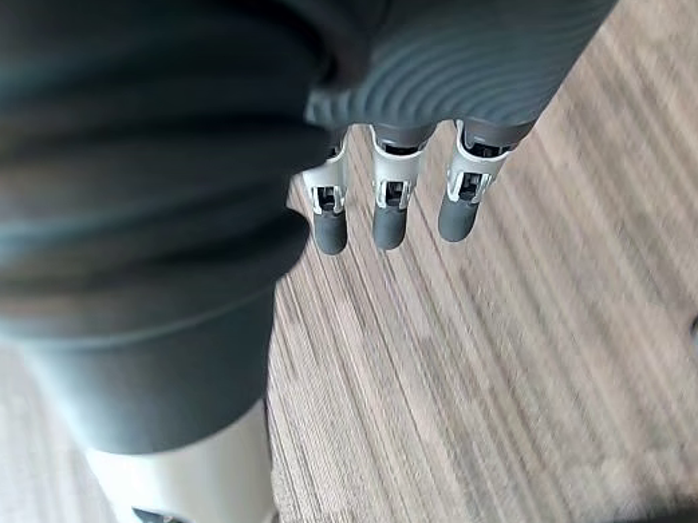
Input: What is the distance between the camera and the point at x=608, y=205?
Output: 54.4cm
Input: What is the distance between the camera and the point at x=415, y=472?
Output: 64.6cm
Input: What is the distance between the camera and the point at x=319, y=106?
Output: 8.4cm
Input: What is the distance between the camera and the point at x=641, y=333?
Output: 51.7cm
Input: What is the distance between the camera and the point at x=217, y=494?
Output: 6.7cm
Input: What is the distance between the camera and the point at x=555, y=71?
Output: 9.4cm
